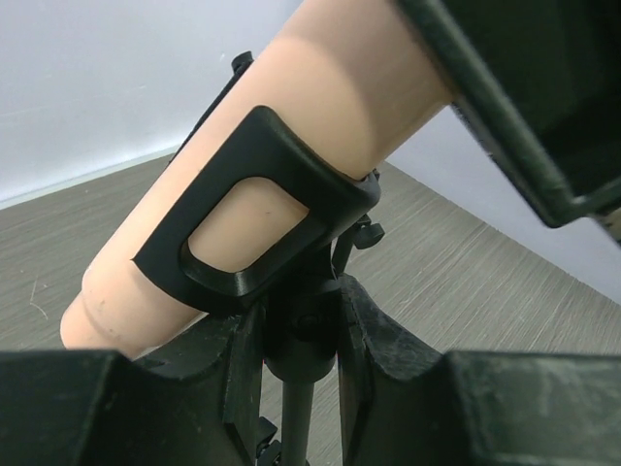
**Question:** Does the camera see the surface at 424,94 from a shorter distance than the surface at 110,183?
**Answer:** Yes.

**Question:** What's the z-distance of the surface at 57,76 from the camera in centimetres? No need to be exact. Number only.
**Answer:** 50

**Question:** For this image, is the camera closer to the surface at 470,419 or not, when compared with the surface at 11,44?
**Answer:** Yes.

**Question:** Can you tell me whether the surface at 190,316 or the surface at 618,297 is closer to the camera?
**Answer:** surface at 190,316

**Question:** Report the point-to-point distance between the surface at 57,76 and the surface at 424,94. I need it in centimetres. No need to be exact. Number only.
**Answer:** 56

